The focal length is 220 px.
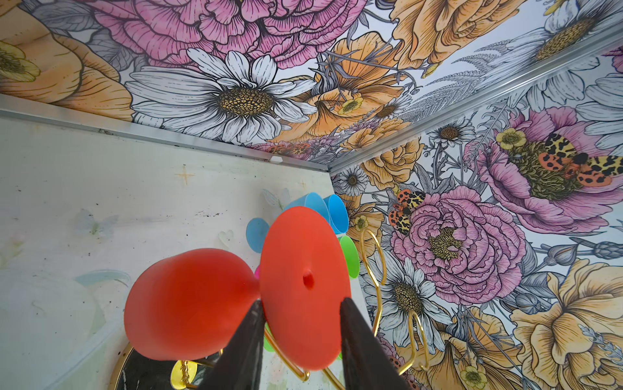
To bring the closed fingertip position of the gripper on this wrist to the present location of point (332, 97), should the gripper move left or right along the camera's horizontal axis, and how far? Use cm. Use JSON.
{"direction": "right", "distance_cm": 6.4}

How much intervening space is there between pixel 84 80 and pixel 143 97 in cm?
6.5

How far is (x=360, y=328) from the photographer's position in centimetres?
7.5

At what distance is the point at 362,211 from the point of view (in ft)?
2.904

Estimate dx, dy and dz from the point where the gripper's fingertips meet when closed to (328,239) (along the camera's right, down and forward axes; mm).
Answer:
(16, -22, 39)

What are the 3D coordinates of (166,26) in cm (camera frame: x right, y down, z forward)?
(-16.0, -17.6, 25.6)

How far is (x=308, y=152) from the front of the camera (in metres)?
0.742

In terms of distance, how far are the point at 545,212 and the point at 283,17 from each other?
791mm

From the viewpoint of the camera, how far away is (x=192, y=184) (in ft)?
1.356

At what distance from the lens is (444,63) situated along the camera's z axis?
1.573 ft

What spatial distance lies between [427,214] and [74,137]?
34.66 inches

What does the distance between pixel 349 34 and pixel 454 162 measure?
0.577m

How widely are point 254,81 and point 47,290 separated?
1.194 ft

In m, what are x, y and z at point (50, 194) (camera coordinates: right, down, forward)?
(-0.308, 0.008, 0.267)

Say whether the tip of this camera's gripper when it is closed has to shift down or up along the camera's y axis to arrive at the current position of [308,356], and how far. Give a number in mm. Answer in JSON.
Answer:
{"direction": "down", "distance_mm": 19}

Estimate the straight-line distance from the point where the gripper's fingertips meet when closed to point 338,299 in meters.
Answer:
0.035

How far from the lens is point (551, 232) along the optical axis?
583mm

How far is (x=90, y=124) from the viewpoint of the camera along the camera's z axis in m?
0.326

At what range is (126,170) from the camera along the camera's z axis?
338mm

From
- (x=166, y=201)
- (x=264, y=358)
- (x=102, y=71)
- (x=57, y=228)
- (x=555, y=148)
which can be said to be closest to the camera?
(x=57, y=228)

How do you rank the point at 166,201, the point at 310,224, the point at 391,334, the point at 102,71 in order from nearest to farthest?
1. the point at 310,224
2. the point at 102,71
3. the point at 166,201
4. the point at 391,334

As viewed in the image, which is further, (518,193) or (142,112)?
(518,193)

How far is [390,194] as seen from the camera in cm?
82.4

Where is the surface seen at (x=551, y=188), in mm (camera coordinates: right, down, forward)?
(662, 1, 584)

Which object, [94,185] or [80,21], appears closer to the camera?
[80,21]

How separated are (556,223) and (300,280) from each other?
81.8 cm
